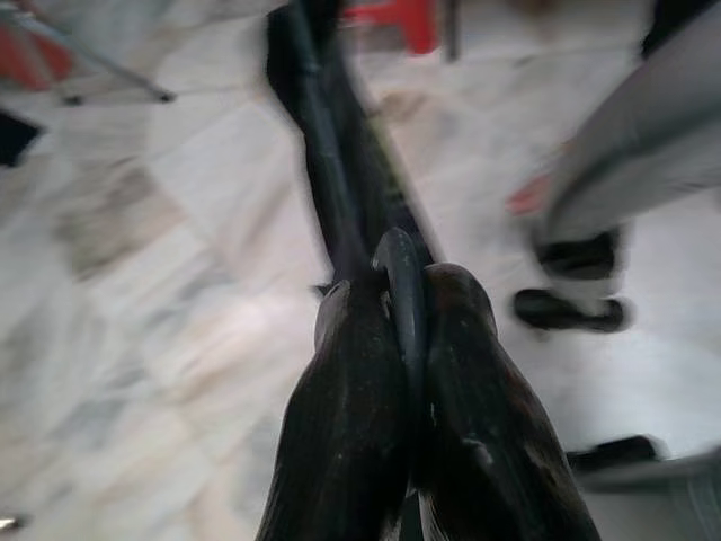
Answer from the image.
From the viewpoint of this shot, is the point at (12, 466) under 160 cm away?
A: No B: Yes
B
i need the depth for the point at (118, 346)
A: 204.4 cm B: 105.5 cm
B
Camera distance of the point at (193, 273)?
A: 58.1 cm B: 31.7 cm C: 194.9 cm D: 106.4 cm
D
Does the point at (408, 477) appear deeper in the image than the point at (456, 186)?
A: No B: Yes
A
Tell me the distance from the viewpoint to the point at (210, 484).
A: 21.5 cm B: 10.5 cm C: 90.1 cm D: 44.0 cm
C
distance from the point at (12, 466) to the point at (456, 186)?
A: 220.6 cm B: 117.9 cm C: 413.1 cm
B
Does the point at (559, 69) lie beyond 60 cm of the camera?
A: Yes B: No
A
